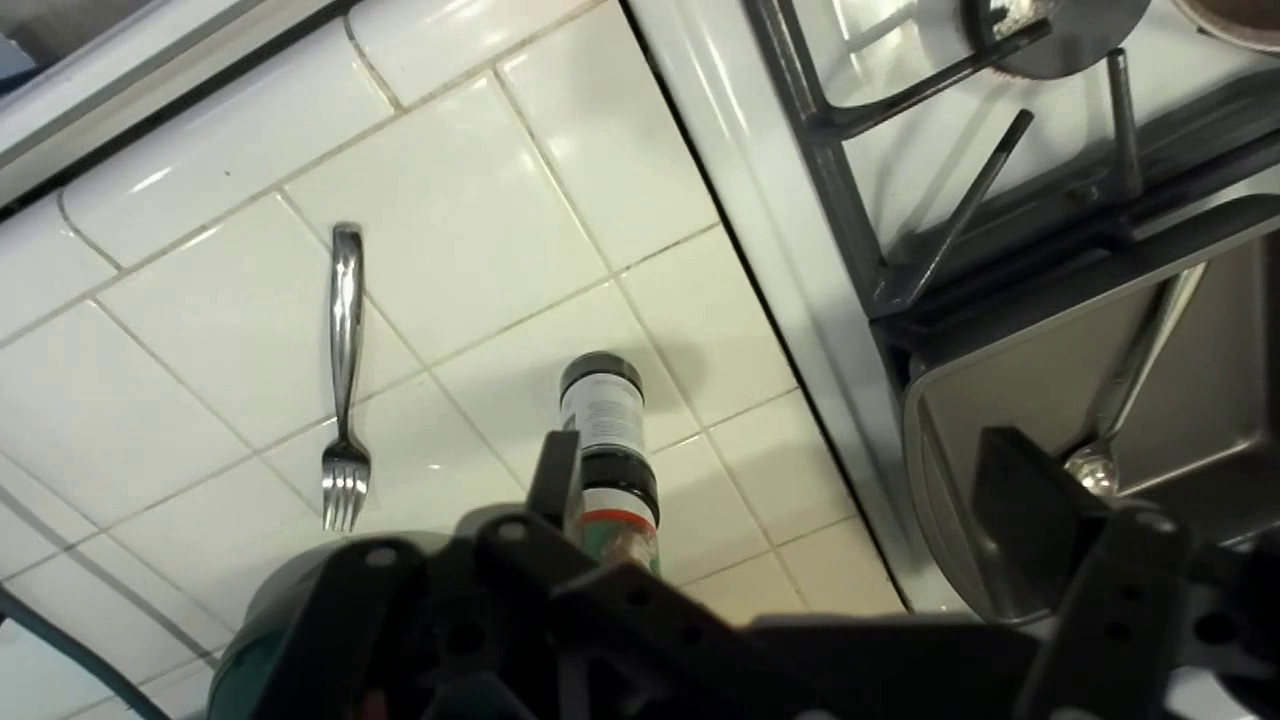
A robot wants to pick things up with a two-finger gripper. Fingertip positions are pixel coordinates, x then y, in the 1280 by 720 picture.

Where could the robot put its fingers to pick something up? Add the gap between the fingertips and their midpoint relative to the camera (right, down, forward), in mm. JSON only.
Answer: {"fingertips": [[316, 390], [377, 396]], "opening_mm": 30, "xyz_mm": [-156, 15, 383]}

